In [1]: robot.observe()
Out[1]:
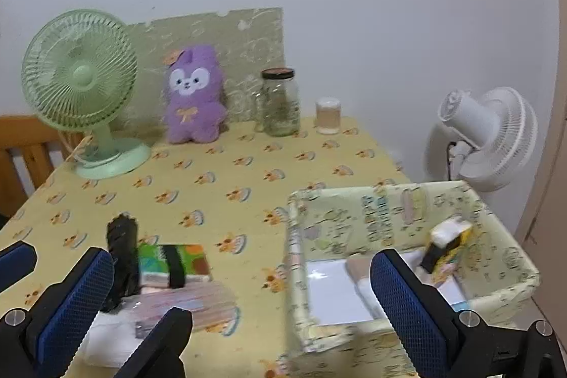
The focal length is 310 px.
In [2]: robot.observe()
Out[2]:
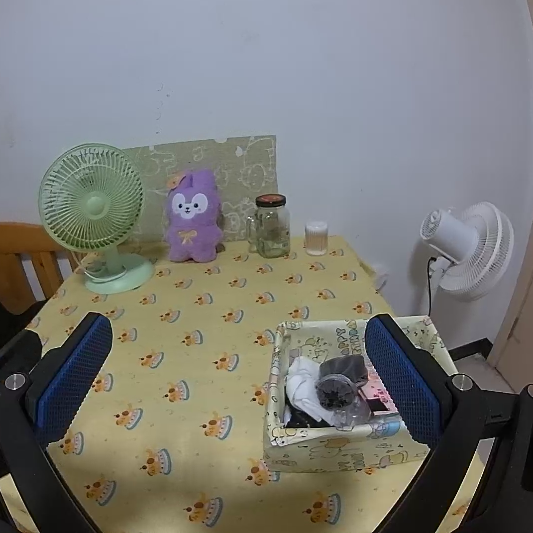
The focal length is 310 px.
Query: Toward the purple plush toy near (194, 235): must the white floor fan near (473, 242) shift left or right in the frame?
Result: Left
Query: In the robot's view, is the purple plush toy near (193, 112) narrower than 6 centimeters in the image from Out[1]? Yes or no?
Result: No
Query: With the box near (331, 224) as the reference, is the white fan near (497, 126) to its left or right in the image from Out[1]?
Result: Right
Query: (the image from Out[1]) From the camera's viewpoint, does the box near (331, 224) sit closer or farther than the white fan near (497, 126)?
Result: Closer
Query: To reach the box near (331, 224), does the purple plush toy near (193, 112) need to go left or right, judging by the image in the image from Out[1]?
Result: Right
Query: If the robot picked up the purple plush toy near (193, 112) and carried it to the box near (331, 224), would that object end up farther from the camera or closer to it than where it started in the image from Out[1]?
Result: Closer
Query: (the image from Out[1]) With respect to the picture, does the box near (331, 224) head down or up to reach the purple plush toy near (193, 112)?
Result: Up
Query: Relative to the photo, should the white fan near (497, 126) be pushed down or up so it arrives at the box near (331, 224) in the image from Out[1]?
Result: Down
